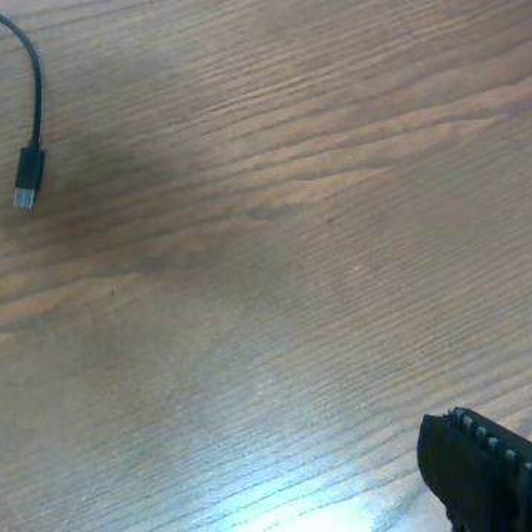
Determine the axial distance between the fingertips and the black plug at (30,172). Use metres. 0.24
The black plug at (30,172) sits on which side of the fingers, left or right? left
